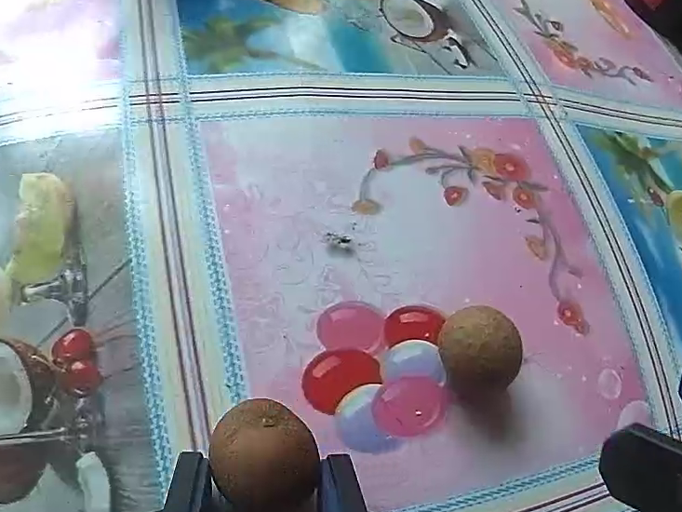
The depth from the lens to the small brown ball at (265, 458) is 11.5cm.
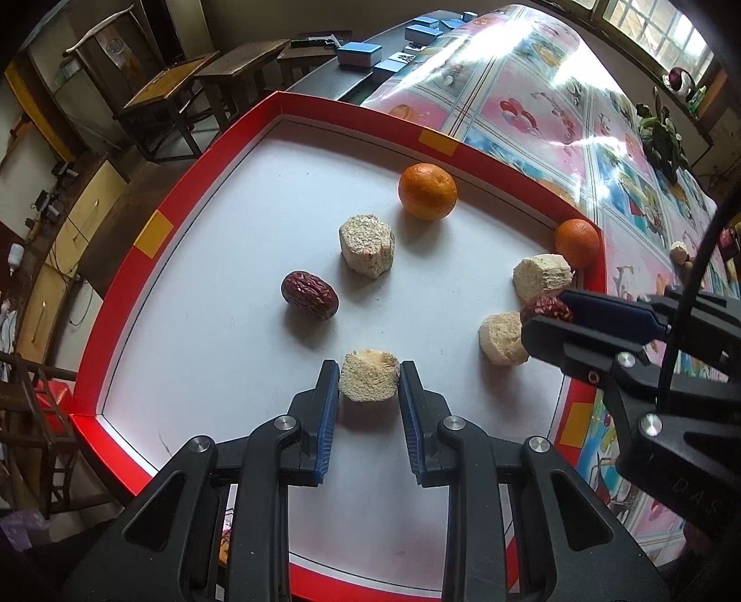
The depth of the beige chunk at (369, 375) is 11.7cm.
